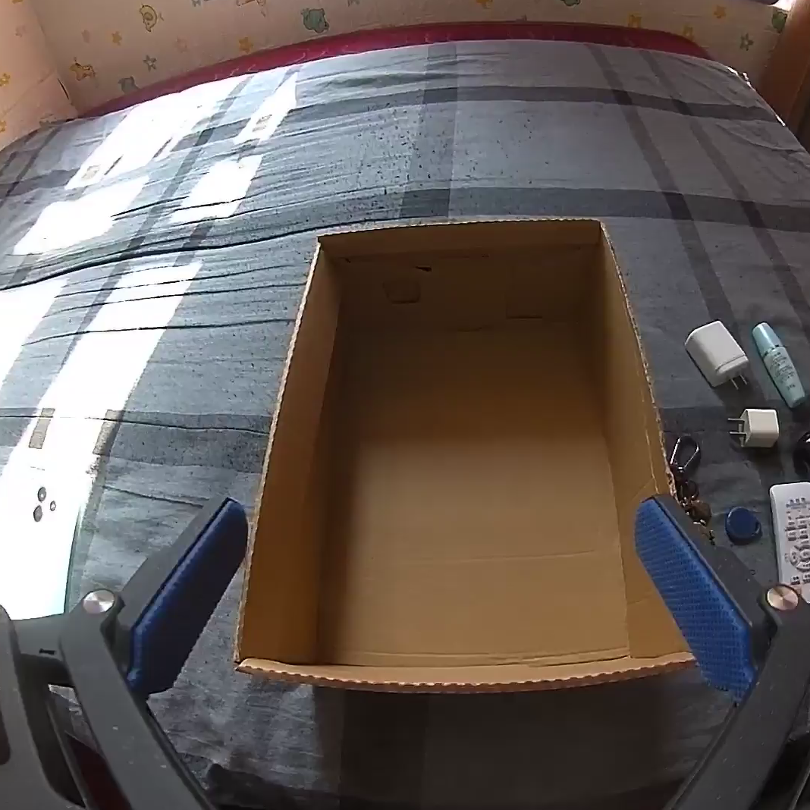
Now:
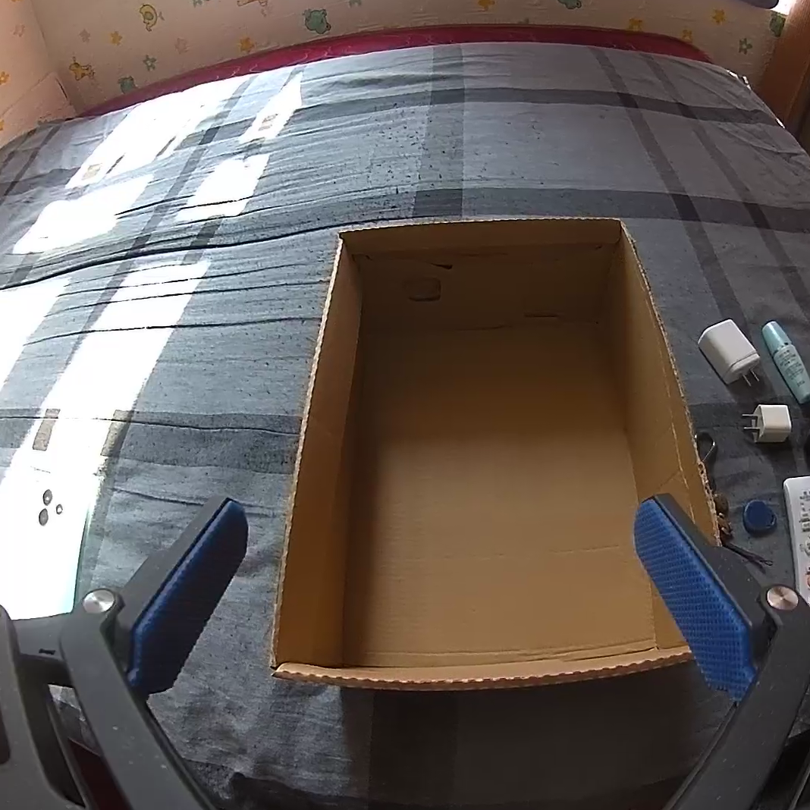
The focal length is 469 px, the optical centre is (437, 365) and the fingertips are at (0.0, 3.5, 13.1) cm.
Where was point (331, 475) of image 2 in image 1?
[301, 477]
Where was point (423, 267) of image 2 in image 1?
[403, 269]
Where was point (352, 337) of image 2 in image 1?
[327, 340]
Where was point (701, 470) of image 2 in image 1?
[669, 479]
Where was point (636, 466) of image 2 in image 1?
[614, 470]
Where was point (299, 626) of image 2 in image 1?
[266, 622]
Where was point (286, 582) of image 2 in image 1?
[252, 579]
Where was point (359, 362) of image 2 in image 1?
[335, 365]
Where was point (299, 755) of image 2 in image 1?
[273, 749]
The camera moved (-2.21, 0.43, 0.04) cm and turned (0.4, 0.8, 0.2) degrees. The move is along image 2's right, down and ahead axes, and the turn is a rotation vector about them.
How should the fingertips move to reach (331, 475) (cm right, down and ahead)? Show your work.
Match in image 1: (301, 477)
Lens distortion: too large to triangulate
Depth by eye ~ 28.9 cm
Right of the camera ~ -6.8 cm
Down from the camera ~ 7.0 cm
Offset = (right, down, depth) - fingertips = (-6.8, 7.0, 28.9) - (0.0, 3.5, 13.1) = (-6.8, 3.5, 15.8) cm
Would closing now pinch that exact spot? no
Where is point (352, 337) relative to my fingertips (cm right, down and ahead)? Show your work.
Match in image 1: (327, 340)
Lens distortion: small
Without the rotation = (327, 340) rotated by (-0.4, -0.8, -0.2) degrees = (320, 344)
Disparity in x = 320 - 352 = -32 px
Pixels from centre = 320 - 437 = -117 px
Depth = (focal length * move right - pixels from centre * move ahead) / disparity = (469 * (-2.21) - (-117) * 0.04) / (-32) = (-1036.49 - (-4.68)) / (-32) = -1031.81 / (-32) = 32.2 cm
Right of the camera = (x - centre x) * depth / focal length = (352 - 437) * 32.2 / 469 = -5.8 cm
Down from the camera = (y - centre y) * depth / focal length = (337 - 365) * 32.2 / 469 = -1.9 cm
Offset = (right, down, depth) - fingertips = (-5.8, -1.9, 32.2) - (0.0, 3.5, 13.1) = (-5.8, -5.4, 19.1) cm
Would closing now pinch that exact spot? no
